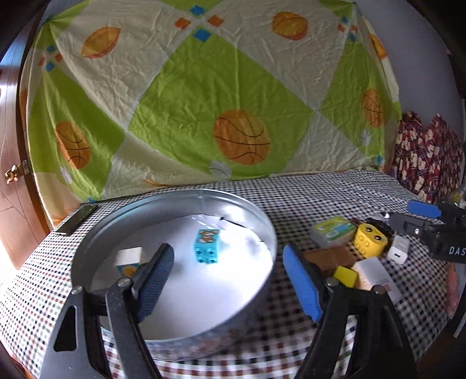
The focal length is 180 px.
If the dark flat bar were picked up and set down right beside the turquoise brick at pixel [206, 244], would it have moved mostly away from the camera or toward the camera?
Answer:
toward the camera
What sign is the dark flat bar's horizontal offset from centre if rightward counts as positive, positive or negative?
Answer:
negative
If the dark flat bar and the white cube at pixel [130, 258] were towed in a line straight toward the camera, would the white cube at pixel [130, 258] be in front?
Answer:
yes
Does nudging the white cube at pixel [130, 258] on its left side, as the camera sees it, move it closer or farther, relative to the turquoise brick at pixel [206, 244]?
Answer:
closer
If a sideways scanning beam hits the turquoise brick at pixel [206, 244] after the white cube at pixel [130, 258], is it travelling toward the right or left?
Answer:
right
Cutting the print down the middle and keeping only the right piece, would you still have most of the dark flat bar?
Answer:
no
